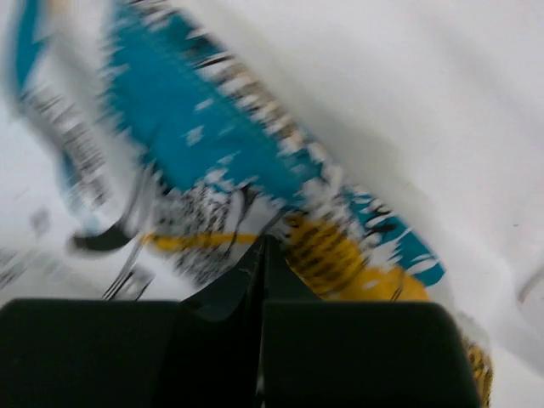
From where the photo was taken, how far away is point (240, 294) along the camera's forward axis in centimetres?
8.4

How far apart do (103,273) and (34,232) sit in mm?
35

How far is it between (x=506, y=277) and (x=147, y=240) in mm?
229

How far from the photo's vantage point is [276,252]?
0.409 ft

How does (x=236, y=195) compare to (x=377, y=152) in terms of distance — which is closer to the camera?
(x=236, y=195)

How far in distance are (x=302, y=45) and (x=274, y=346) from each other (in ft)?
0.470

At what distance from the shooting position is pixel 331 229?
0.493 ft

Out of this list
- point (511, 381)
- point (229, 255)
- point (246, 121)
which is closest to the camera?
point (246, 121)

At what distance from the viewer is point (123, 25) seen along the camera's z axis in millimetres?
124

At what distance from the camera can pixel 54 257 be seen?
0.157m

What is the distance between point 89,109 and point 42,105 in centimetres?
1.8

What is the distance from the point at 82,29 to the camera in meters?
0.124

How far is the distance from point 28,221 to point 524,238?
0.281 metres

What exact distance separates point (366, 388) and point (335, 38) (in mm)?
151

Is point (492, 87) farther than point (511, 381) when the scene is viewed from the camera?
No

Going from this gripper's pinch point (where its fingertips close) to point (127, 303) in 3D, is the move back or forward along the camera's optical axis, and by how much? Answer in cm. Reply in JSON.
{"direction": "back", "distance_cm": 11.5}

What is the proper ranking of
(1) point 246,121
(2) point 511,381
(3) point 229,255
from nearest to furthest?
1. (1) point 246,121
2. (3) point 229,255
3. (2) point 511,381

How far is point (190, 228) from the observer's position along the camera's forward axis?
153 mm

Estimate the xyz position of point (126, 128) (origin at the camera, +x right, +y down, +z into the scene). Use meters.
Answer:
(-0.063, -0.030, 0.137)

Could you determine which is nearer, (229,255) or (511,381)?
(229,255)

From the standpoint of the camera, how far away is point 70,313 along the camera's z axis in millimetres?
34

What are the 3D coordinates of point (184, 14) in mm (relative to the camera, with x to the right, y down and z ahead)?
(-37, -73, 129)

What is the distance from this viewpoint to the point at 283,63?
5.86 inches

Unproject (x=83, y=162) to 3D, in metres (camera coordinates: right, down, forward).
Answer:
(-0.085, -0.017, 0.144)

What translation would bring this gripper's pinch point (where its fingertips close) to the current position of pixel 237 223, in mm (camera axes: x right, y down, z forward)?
(-13, -9, 3)

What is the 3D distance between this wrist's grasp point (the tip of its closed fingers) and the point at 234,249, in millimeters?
18

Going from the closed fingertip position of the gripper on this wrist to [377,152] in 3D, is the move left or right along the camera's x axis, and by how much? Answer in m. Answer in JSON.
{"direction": "right", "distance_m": 0.057}
